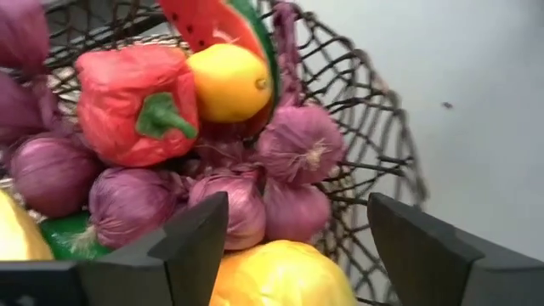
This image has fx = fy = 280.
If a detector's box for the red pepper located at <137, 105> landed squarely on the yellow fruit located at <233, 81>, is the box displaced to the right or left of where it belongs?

right

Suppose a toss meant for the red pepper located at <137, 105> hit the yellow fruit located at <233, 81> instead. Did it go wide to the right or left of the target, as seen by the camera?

right

